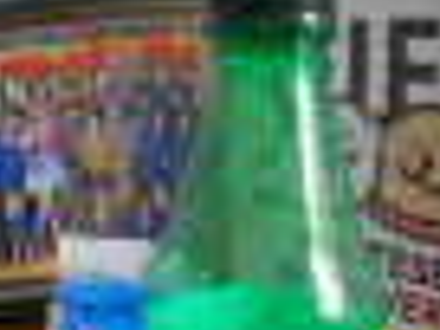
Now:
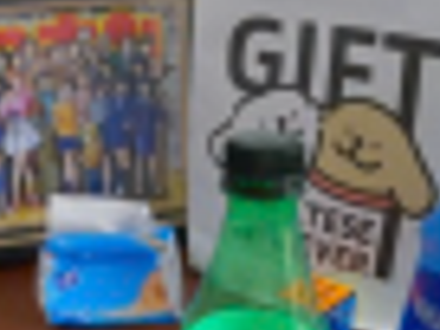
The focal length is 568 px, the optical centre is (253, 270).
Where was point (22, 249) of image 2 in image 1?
[43, 300]
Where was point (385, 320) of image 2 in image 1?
out of view
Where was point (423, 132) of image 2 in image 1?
out of view
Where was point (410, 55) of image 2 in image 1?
out of view
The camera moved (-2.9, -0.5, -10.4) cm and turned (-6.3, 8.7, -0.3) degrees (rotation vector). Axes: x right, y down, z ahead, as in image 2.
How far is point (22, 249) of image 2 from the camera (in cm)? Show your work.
Match in image 1: (43, 300)
Lens distortion: too large to triangulate
Depth ≈ 64.5 cm
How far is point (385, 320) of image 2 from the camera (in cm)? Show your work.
Match in image 1: out of view, so can't triangulate
Depth ≈ 52.8 cm
